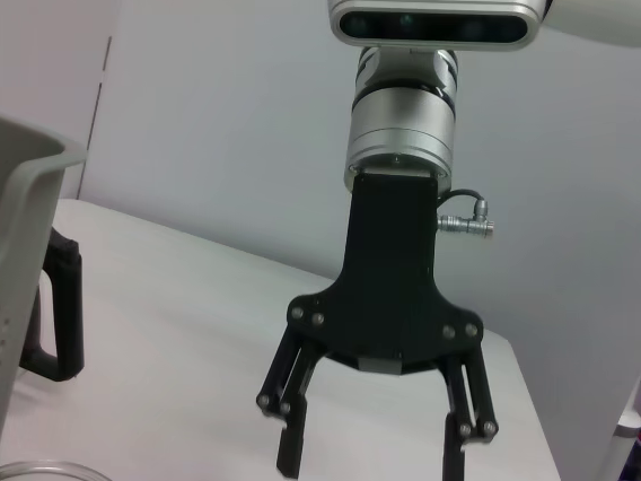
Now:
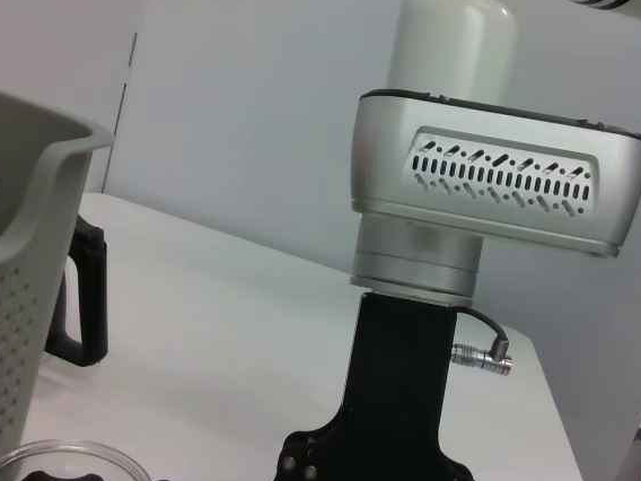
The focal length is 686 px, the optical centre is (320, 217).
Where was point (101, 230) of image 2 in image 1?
[75, 243]
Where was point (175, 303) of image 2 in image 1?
[153, 312]
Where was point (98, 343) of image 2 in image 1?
[74, 357]
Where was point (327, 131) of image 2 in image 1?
[305, 136]
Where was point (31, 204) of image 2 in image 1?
[1, 226]
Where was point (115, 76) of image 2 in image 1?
[90, 81]
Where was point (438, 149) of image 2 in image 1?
moved
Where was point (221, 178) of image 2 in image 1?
[199, 184]
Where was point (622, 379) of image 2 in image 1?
[599, 380]
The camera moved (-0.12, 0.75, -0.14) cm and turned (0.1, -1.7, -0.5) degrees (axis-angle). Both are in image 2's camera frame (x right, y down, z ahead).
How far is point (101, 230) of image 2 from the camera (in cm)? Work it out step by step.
Same point in image 1: (75, 243)
Lens distortion: small
Without the rotation = (75, 243) rotated by (-0.1, 1.7, 0.5) degrees = (97, 242)
Disparity in y = 242 - 230 = 12 px
Pixels from centre = 242 - 217 = 25 px
Depth = (focal length · move down - pixels from centre · move ahead) / disparity = (686 · 0.75 - 25 · (-0.14)) / 12 = (514.5 - (-3.5)) / 12 = 518 / 12 = 43.2 cm
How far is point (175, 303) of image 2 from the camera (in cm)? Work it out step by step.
Same point in image 1: (153, 312)
Lens distortion: small
Without the rotation = (153, 312) rotated by (-0.1, 1.7, 0.5) degrees = (174, 311)
Disparity in y = 311 - 303 = 8 px, too small to triangulate
Estimated depth ≈ 63.5 cm
